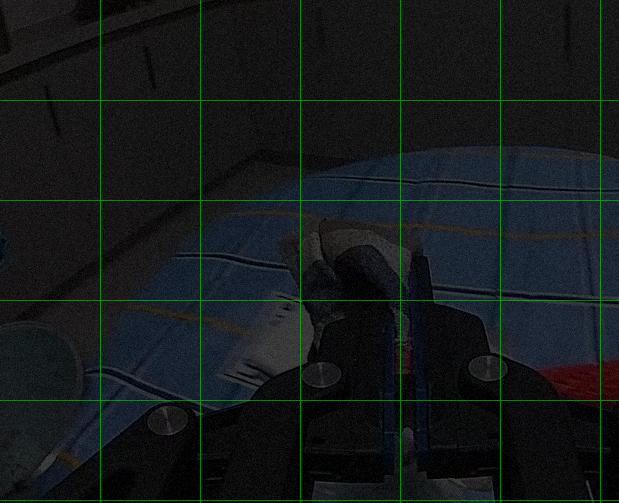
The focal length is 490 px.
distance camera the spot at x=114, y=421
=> 306 millimeters.
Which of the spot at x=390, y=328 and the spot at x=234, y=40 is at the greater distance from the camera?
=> The spot at x=234, y=40 is the more distant one.
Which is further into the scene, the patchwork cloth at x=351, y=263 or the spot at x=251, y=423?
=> The patchwork cloth at x=351, y=263 is further away.
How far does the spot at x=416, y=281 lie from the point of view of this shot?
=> The depth is 111 millimeters.
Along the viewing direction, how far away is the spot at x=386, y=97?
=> Roughly 1592 millimeters.
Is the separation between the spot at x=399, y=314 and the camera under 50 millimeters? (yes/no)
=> no
